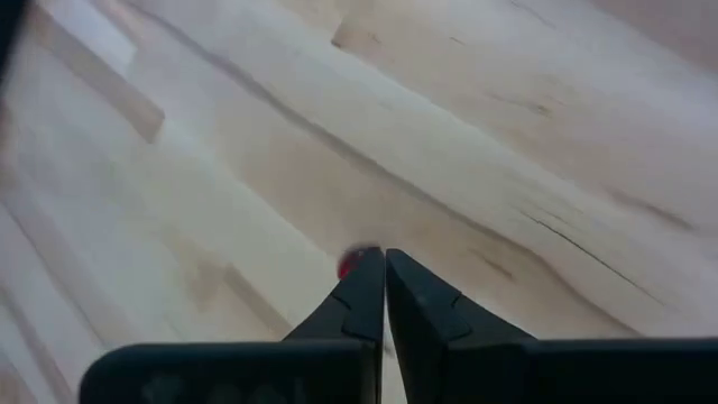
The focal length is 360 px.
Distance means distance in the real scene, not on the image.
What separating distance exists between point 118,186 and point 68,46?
13.6 centimetres

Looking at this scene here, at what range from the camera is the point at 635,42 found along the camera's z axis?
0.436 feet

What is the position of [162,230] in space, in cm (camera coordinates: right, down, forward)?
(-12.9, 2.1, 24.2)

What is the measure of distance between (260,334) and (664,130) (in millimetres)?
206

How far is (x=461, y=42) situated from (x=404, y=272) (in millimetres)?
118

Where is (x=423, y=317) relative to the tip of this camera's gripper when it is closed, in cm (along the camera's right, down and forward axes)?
(0.2, 0.3, -4.1)

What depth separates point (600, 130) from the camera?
0.137 meters

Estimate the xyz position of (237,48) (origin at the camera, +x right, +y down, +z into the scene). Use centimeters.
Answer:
(-7.1, -9.0, 21.7)

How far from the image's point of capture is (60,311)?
0.293 meters

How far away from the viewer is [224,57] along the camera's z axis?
22.0cm

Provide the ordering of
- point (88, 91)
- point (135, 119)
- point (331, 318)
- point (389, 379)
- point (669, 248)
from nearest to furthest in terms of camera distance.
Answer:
point (331, 318) < point (669, 248) < point (389, 379) < point (135, 119) < point (88, 91)

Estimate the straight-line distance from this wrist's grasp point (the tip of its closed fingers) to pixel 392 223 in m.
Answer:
0.064

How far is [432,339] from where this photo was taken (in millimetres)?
64

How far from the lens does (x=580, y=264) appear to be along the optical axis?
139mm

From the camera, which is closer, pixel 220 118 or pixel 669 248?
pixel 669 248

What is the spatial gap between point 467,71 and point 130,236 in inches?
9.57

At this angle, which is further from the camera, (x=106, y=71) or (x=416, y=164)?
(x=106, y=71)

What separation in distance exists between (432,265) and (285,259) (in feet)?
0.263

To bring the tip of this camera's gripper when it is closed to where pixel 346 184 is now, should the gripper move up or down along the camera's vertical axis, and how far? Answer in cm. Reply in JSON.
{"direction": "up", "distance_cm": 2.6}

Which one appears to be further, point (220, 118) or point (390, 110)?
point (220, 118)

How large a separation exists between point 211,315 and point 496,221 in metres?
0.173

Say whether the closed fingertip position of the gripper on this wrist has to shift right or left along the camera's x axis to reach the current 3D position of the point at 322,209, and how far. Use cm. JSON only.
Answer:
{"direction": "left", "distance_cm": 2.8}

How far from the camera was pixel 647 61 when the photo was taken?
131mm

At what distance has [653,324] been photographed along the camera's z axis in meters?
0.129

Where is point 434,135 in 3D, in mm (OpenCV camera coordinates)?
(35, -29, 164)

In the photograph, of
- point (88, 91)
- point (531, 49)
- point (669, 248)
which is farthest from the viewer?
point (88, 91)

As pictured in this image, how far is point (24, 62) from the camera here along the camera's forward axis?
327mm
